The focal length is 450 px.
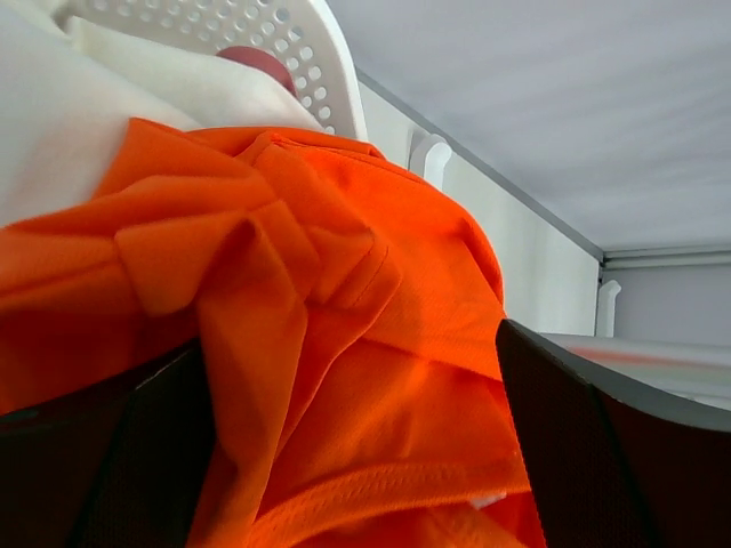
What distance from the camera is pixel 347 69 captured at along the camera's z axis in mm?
256

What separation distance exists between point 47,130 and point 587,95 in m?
0.397

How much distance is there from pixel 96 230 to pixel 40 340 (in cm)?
3.0

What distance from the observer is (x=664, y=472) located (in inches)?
2.59

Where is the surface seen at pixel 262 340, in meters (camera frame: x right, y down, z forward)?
(-0.027, 0.016, 0.113)

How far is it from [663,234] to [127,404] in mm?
782

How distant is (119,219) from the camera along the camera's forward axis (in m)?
0.117

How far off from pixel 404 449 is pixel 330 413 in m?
0.030

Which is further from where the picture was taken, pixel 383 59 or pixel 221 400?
pixel 383 59

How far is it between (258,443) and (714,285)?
84.0 centimetres

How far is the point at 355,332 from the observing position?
14.2cm

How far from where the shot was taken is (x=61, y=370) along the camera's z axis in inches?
4.34

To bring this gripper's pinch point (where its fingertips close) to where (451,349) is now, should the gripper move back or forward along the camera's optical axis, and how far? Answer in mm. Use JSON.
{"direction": "forward", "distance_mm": 24}

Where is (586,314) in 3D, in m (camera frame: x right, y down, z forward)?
(0.344, 0.059, 0.704)

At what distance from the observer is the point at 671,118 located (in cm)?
39.6

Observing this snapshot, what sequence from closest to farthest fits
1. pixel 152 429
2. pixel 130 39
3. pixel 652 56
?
pixel 152 429 → pixel 130 39 → pixel 652 56

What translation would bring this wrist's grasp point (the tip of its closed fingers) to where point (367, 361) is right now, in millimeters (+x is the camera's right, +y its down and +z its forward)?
(1, 12, 6)

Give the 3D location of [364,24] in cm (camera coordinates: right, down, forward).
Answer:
(-0.3, -19.2, 33.7)

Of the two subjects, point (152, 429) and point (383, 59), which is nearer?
point (152, 429)

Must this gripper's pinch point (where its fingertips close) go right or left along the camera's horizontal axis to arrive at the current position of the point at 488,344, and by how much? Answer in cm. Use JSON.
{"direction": "right", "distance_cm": 5.1}

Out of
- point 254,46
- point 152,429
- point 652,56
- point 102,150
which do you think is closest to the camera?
point 152,429

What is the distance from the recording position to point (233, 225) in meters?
0.119

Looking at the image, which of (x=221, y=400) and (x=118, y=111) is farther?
(x=118, y=111)

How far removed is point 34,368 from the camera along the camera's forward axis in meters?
0.107

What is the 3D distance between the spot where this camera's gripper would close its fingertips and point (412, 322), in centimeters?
2.5

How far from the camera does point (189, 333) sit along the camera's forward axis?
0.123 m

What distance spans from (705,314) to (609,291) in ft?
0.464
